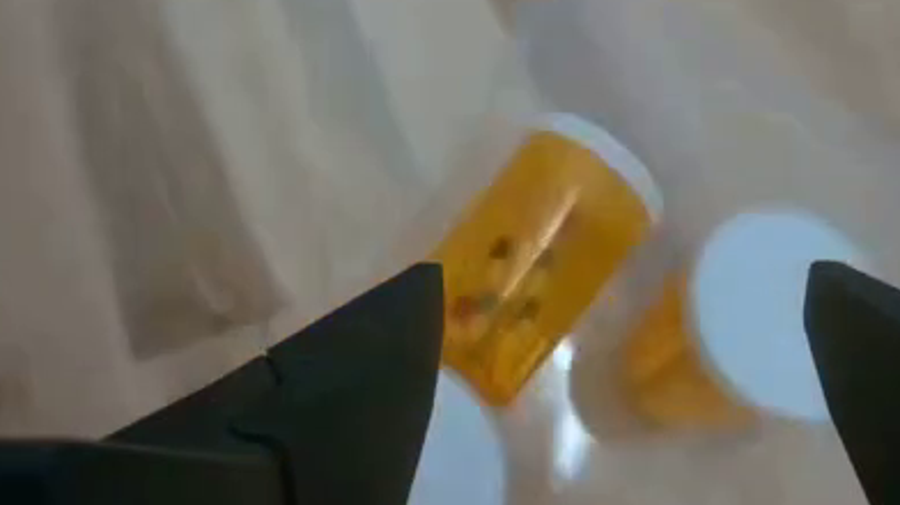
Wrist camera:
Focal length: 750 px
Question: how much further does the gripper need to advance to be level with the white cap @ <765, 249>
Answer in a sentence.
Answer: The forward offset of the white cap @ <765, 249> from the gripper's fingertips along the gripper's pointing direction is 4.7 centimetres.

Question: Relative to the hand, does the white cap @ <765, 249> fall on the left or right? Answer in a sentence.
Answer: The lateral correction needed for the white cap @ <765, 249> is to the right.

